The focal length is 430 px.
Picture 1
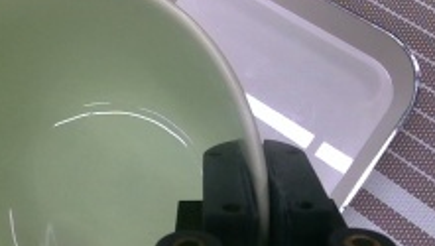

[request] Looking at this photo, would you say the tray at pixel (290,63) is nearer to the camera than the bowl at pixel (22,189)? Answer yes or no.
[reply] no
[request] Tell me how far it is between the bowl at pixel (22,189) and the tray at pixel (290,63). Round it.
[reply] 15 cm
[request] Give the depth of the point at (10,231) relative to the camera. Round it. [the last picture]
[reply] 15 cm
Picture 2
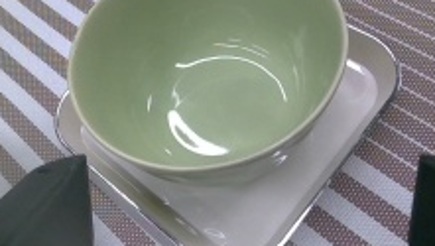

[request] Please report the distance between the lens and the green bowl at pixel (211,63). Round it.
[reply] 25 cm
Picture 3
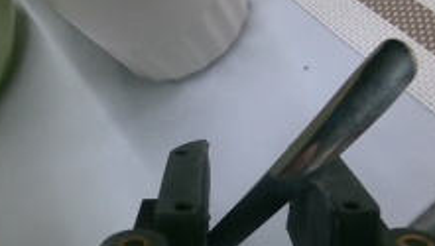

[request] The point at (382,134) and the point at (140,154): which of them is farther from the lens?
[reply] the point at (140,154)
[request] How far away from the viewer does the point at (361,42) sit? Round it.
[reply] 15 cm
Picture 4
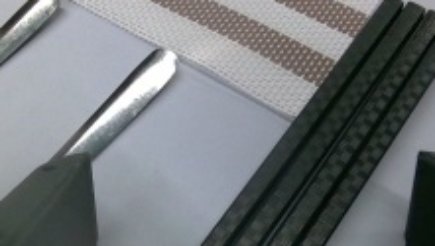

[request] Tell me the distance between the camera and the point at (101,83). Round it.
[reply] 13 cm
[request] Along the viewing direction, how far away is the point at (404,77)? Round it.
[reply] 12 cm
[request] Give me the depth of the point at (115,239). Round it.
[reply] 10 cm
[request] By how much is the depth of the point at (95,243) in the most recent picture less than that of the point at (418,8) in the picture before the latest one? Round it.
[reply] 5 cm
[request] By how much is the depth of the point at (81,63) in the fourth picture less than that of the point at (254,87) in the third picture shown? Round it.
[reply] 3 cm
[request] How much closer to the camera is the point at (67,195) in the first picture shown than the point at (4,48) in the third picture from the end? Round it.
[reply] 15 cm
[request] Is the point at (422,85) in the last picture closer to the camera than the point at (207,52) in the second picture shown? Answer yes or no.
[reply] yes
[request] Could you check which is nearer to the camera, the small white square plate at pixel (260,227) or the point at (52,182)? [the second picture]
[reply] the point at (52,182)
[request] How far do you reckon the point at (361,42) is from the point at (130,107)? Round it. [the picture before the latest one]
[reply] 9 cm
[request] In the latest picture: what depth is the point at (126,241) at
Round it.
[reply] 10 cm
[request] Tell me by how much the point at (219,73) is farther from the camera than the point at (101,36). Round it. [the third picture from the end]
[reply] 4 cm
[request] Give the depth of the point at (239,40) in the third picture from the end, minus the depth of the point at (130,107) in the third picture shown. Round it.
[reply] 7 cm
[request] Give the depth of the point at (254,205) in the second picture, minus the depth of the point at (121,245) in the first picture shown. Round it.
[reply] 7 cm
